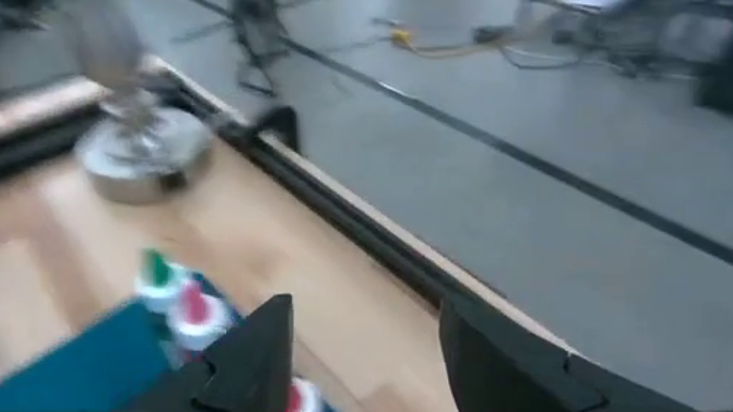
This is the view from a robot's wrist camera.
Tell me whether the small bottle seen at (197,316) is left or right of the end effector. To line up with the small bottle seen at (197,316), the gripper must shift left.
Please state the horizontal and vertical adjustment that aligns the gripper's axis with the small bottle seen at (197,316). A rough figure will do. The alignment correction needed for the small bottle seen at (197,316) in the gripper frame is 0.07 m left and 0.07 m down.
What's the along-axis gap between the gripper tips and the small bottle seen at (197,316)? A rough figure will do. The forward offset of the small bottle seen at (197,316) from the gripper's fingertips along the approach axis is 0.11 m.
